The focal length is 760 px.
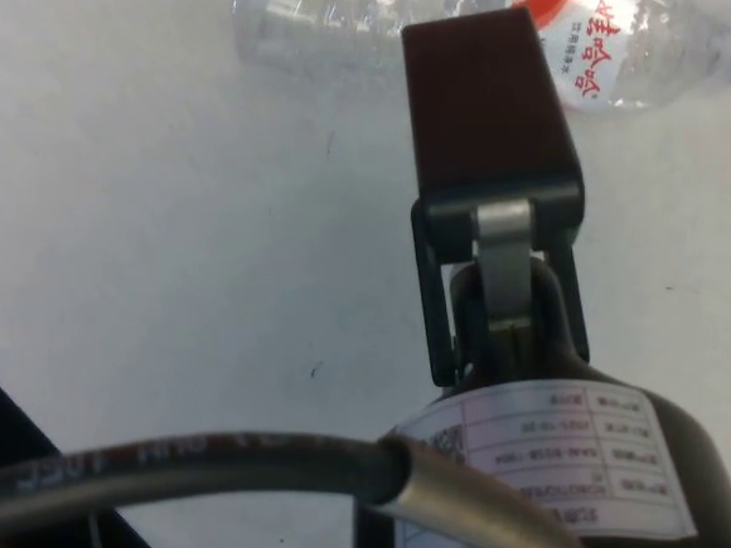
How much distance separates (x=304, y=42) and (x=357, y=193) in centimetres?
12.6

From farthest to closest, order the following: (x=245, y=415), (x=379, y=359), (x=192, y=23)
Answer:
1. (x=245, y=415)
2. (x=379, y=359)
3. (x=192, y=23)

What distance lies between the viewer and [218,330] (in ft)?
1.64

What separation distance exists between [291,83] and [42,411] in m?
0.34

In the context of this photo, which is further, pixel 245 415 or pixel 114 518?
pixel 114 518

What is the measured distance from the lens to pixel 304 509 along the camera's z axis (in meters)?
0.62

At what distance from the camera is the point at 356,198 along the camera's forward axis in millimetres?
421

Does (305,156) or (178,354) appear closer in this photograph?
(305,156)

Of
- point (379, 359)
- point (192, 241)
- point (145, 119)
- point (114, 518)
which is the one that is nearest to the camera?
point (145, 119)

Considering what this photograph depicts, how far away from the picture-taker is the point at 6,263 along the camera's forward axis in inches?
18.84

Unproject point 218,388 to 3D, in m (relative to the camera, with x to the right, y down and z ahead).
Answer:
(-0.102, 0.080, 0.535)

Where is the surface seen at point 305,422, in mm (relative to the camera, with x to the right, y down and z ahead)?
(-43, 107, 550)

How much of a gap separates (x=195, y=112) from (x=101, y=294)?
0.502ft

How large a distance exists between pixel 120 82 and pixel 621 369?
1.108 ft

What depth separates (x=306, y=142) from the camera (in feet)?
1.32

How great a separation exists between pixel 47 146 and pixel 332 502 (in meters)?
0.35

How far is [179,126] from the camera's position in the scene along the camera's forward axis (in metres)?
0.40

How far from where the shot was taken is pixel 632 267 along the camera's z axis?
43.1cm

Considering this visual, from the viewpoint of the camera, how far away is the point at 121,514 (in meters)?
0.66

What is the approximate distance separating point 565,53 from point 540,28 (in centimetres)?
1.4

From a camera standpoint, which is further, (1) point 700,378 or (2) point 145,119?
(1) point 700,378

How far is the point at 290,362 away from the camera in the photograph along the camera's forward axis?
511 millimetres

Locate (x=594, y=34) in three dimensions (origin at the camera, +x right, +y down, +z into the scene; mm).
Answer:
(87, -91, 292)
